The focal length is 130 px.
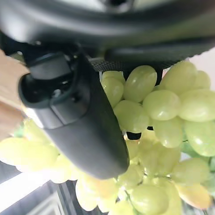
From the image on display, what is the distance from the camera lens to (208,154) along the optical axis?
8.7 centimetres

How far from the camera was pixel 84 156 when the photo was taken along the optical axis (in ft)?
0.234

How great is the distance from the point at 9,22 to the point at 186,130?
4.25 inches

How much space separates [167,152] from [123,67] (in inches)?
2.79

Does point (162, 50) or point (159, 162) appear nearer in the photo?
point (162, 50)

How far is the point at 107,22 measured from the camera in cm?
4.6

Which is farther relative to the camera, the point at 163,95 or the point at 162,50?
the point at 163,95

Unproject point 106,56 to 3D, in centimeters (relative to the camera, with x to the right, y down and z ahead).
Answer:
(0.0, -2.6, 7.0)

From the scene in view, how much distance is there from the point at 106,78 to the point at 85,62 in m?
0.044

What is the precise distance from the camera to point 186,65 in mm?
95

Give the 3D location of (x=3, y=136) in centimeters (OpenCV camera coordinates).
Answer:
(-15.6, 4.4, 21.0)

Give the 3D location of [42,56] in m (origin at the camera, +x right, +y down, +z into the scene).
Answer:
(-0.024, -0.019, 0.052)

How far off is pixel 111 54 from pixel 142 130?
5.3 centimetres

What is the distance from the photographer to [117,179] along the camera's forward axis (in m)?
0.100

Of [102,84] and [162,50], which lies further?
[102,84]

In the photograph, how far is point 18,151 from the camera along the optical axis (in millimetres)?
92

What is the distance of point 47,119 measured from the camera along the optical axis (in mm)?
57

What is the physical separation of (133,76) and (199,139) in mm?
60

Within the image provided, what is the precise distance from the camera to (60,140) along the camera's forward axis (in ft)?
0.213

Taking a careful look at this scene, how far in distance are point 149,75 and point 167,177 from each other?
76 millimetres

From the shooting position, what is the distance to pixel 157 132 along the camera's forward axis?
0.302ft
